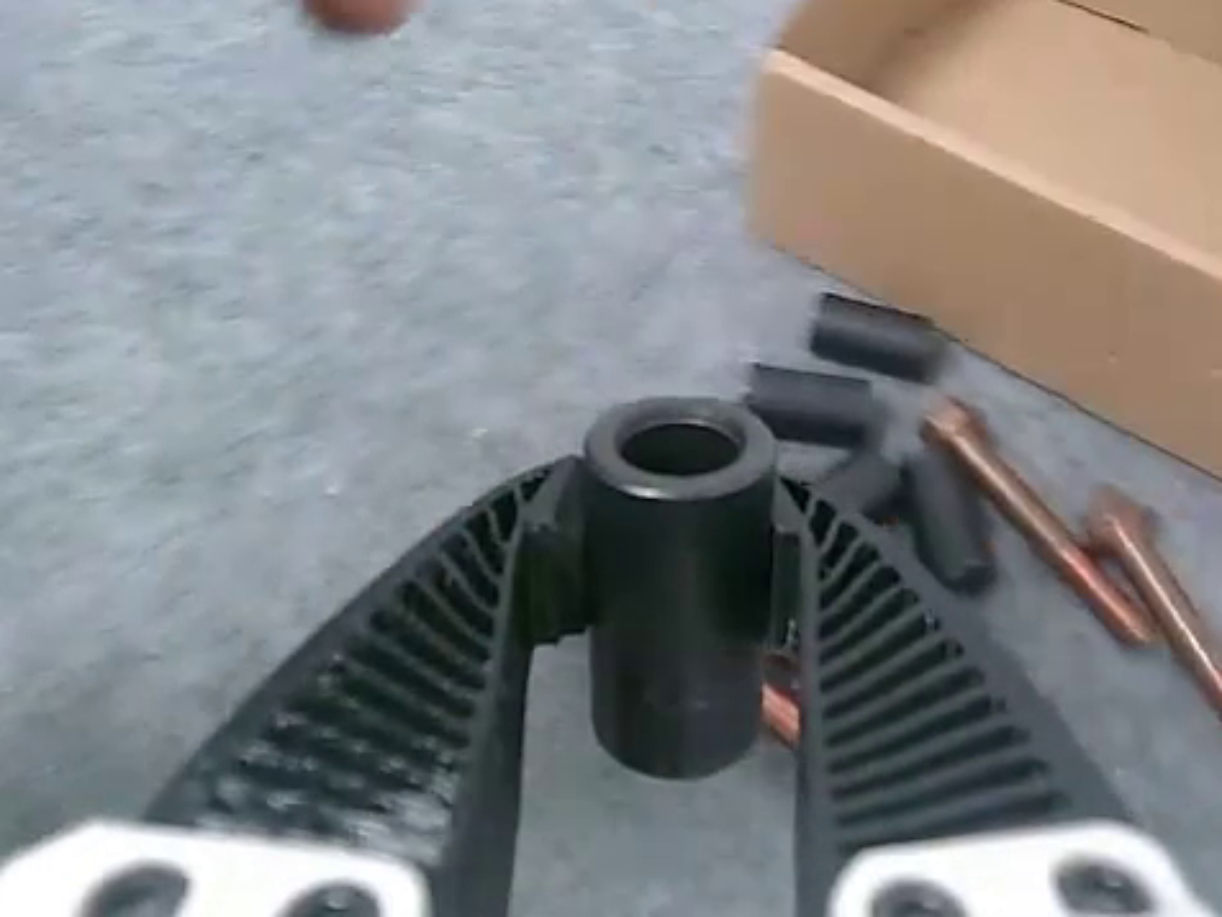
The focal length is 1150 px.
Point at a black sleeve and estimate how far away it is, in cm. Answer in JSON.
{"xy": [679, 633], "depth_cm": 12.3}
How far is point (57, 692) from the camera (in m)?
0.258
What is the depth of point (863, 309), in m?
0.327
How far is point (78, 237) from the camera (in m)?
0.343
